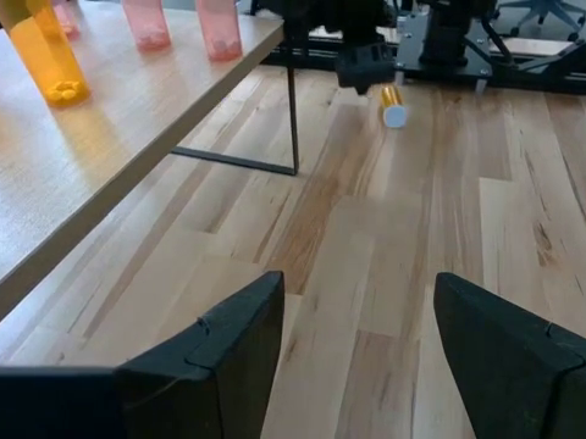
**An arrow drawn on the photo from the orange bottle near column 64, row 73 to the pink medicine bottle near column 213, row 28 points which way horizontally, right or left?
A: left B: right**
B

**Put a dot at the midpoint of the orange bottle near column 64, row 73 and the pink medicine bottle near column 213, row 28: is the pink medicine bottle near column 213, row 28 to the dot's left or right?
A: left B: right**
B

